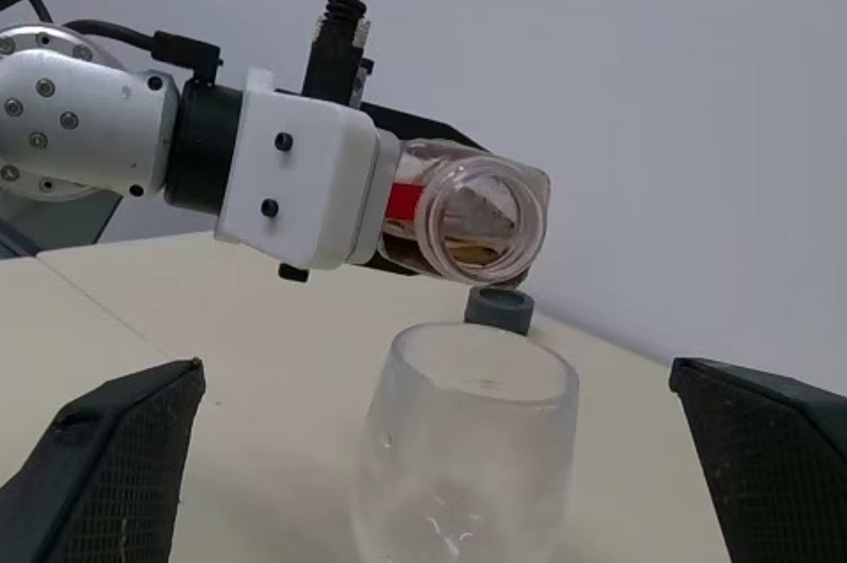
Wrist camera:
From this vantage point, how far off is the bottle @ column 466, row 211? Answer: Roughly 21.6 centimetres.
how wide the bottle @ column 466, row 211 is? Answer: Roughly 4.9 centimetres.
